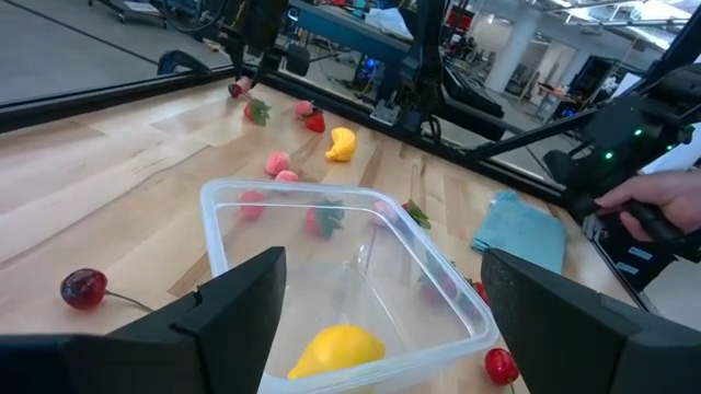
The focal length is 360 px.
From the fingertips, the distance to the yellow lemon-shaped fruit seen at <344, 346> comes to 11.9 cm.
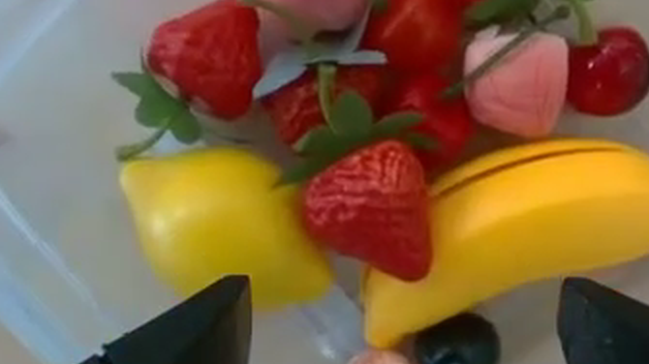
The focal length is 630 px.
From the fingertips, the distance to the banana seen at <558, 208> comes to 6.8 cm.
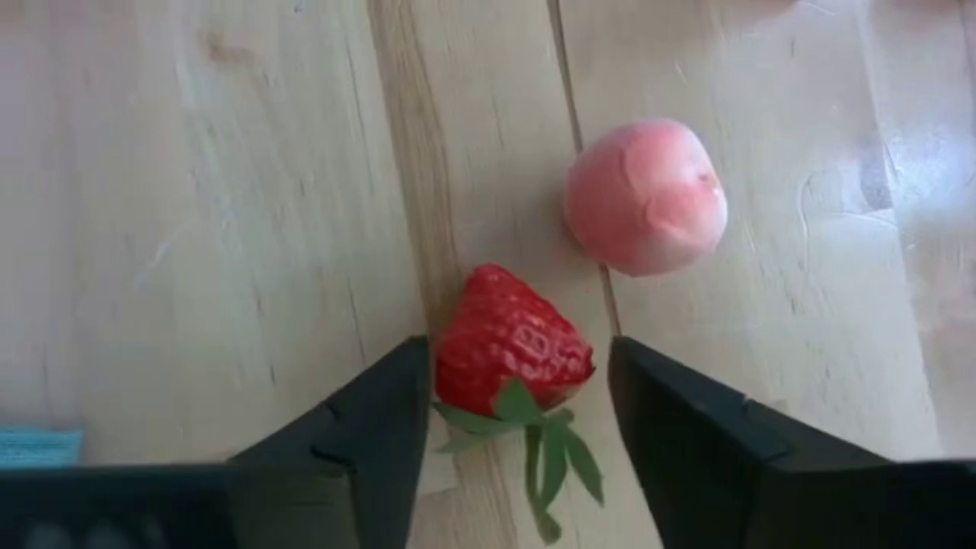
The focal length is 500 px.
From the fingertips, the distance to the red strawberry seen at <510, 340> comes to 1.4 cm.
